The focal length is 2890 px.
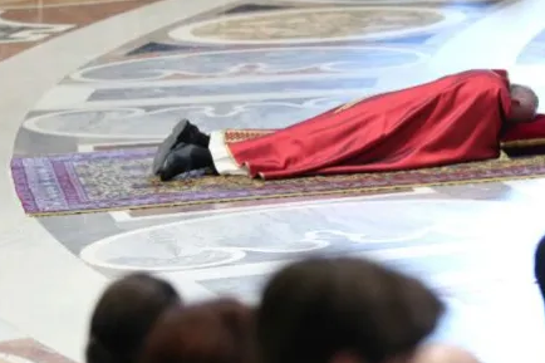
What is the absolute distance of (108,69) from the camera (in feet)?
52.6

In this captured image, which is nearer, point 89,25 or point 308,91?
point 308,91

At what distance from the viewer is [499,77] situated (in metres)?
11.3

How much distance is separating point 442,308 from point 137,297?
770 mm

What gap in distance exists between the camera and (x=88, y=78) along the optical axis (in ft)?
51.1

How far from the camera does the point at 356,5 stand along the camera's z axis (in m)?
19.2

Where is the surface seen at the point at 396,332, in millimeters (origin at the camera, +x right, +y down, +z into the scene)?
(122, 149, 2864)

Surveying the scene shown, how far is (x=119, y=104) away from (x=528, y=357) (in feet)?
22.4

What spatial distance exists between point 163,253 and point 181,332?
6557mm

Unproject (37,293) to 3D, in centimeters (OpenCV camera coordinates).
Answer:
(-72, 34, 885)

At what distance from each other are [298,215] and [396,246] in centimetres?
87

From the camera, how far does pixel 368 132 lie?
37.0ft

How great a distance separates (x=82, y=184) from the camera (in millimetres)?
11230

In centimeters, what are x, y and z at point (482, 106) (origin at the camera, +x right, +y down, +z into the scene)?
(82, -29, 1126)

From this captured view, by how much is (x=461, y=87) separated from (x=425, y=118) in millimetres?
215

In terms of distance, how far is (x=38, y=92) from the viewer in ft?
49.1

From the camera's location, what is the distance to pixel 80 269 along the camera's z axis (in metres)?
9.26

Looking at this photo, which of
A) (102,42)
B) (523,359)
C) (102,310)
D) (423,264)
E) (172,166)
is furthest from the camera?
(102,42)

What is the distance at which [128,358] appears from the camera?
369 centimetres

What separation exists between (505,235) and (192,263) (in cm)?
105

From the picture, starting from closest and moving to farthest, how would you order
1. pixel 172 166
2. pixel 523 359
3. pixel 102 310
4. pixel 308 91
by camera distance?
pixel 102 310
pixel 523 359
pixel 172 166
pixel 308 91

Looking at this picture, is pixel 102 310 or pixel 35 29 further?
pixel 35 29

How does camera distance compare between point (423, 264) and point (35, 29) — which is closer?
point (423, 264)
